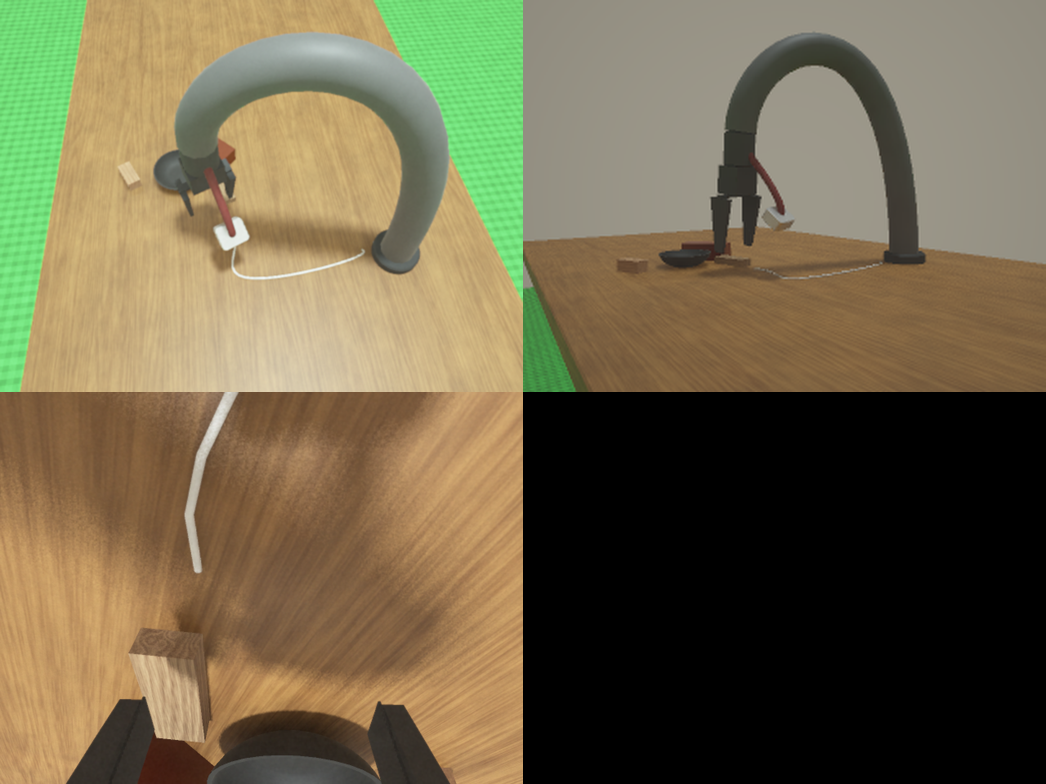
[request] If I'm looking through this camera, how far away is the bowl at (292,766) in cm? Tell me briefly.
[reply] The bowl at (292,766) is at a depth of 22.5 cm.
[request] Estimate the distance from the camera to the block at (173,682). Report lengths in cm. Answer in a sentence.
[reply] Relative to the camera, the block at (173,682) sits at a depth of 14.6 cm.
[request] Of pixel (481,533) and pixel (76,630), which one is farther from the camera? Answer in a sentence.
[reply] Out of pixel (76,630) and pixel (481,533), the one further from the camera is pixel (76,630).
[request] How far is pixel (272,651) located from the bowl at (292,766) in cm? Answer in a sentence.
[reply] The direct distance between pixel (272,651) and the bowl at (292,766) works out to 12.4 cm.
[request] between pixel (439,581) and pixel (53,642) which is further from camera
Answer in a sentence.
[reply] Comparing pixel (53,642) and pixel (439,581), the more distant object is pixel (53,642).
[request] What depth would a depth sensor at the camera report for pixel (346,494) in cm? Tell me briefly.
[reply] The camera depth at pixel (346,494) is 9.8 cm.
